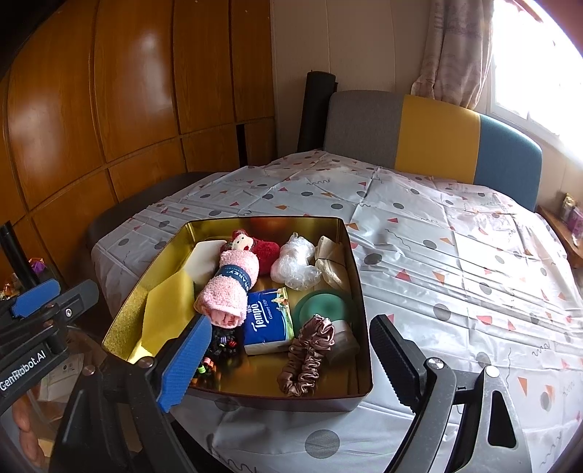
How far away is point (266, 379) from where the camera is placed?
8.11 inches

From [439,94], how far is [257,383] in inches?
51.63

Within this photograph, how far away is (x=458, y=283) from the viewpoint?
11.77 inches

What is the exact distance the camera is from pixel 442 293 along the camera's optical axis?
0.936 feet

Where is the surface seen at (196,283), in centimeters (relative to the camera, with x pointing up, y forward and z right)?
(-4.1, 29.0, -12.8)

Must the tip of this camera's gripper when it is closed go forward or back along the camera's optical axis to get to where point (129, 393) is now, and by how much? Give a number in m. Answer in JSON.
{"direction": "back", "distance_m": 0.082}

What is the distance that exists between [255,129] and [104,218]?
1.04 meters

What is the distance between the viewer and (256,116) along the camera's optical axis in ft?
4.05

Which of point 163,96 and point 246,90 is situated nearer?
point 163,96

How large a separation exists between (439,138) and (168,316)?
1093mm

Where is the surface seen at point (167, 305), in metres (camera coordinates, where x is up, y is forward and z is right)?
(-0.059, 0.226, -0.141)

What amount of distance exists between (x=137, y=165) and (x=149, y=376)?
3.289 ft

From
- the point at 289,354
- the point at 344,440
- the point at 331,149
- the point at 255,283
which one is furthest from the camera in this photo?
the point at 331,149

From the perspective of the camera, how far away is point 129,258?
38.3 cm

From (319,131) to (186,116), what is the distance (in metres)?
0.70

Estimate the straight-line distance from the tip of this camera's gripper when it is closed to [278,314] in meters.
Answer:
0.11

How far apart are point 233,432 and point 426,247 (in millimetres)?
428

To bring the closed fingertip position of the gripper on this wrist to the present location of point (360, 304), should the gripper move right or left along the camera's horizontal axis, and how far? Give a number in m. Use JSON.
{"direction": "right", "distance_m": 0.071}

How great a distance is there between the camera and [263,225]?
0.38m

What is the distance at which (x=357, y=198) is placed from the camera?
21.21 inches

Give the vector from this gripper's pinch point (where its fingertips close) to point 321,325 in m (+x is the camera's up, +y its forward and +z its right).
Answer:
(-0.029, 0.067, 0.028)

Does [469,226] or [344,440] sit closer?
[344,440]

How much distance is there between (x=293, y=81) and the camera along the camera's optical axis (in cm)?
116.5

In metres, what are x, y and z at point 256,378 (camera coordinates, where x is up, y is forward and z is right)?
(-0.130, 0.207, -0.034)

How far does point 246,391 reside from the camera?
0.638 ft

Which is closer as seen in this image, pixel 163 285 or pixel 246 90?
pixel 163 285

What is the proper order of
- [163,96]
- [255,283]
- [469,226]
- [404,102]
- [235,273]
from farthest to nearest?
1. [404,102]
2. [163,96]
3. [469,226]
4. [255,283]
5. [235,273]
